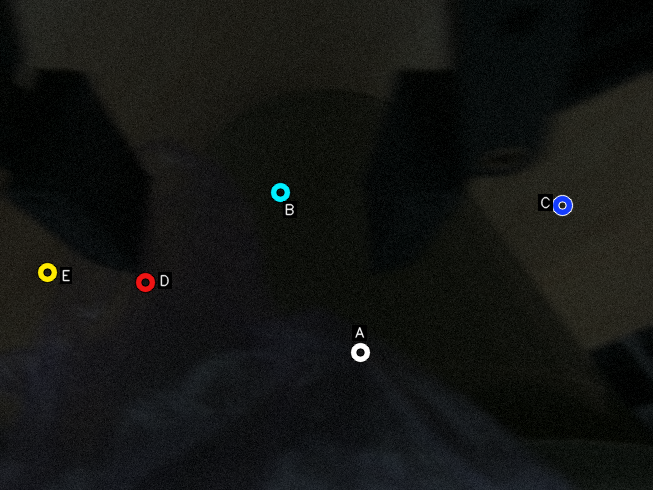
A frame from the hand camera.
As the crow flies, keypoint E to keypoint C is 14.3 inches.
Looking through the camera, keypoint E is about 11.9 inches away.
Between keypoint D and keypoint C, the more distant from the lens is keypoint C.
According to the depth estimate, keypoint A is 3.6 inches from the camera.
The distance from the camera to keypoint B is 6.9 inches.
